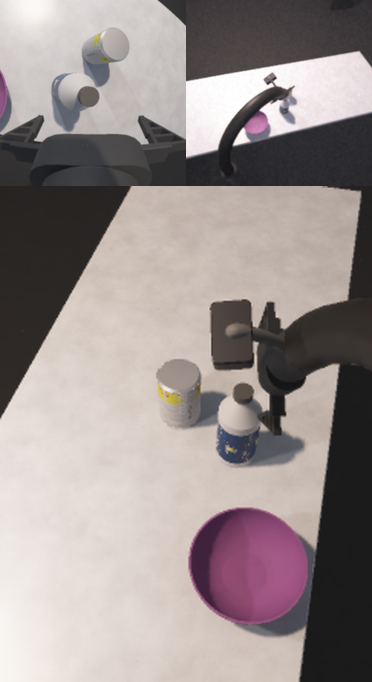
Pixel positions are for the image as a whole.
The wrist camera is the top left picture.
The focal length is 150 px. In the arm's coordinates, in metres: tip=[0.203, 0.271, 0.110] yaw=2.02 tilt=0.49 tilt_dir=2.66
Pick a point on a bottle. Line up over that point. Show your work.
Bottle: pixel (72, 91)
Where the gripper would land: (67, 101)
Gap right in the image ≈ 0.005 m
Gap up in the image ≈ 0.018 m
Image right, in the arm's axes = (cos(yaw), sin(yaw)) = (cos(2.02), sin(2.02)) = (-0.434, 0.901)
Image up, in the arm's axes = (-sin(yaw), cos(yaw)) = (-0.901, -0.434)
Move = gap right × image right + gap up × image up = 0.005 × (-0.434, 0.901) + 0.018 × (-0.901, -0.434) = (-0.018, -0.003) m
Goal = tip + move = (0.203, 0.271) + (-0.018, -0.003) = (0.185, 0.268) m
Distance to move = √((-0.018)² + (-0.003)²) = 0.018 m
Lined up already (within 0.02 m)? 0.018 < 0.02, so yes
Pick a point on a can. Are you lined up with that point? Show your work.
Can: pixel (106, 47)
Where the gripper would land: (67, 101)
Gap right in the image ≈ 0.083 m
Gap up in the image ≈ 0.099 m
Image right, in the arm's axes = (cos(yaw), sin(yaw)) = (cos(2.02), sin(2.02)) = (-0.434, 0.901)
Image up, in the arm's axes = (-sin(yaw), cos(yaw)) = (-0.901, -0.434)
Move = gap right × image right + gap up × image up = 0.083 × (-0.434, 0.901) + 0.099 × (-0.901, -0.434) = (-0.125, 0.032) m
Goal = tip + move = (0.203, 0.271) + (-0.125, 0.032) = (0.078, 0.303) m
Distance to move = √((-0.125)² + 0.032²) = 0.129 m
Lined up (within 0.02 m)? 0.129 ≥ 0.02, so no
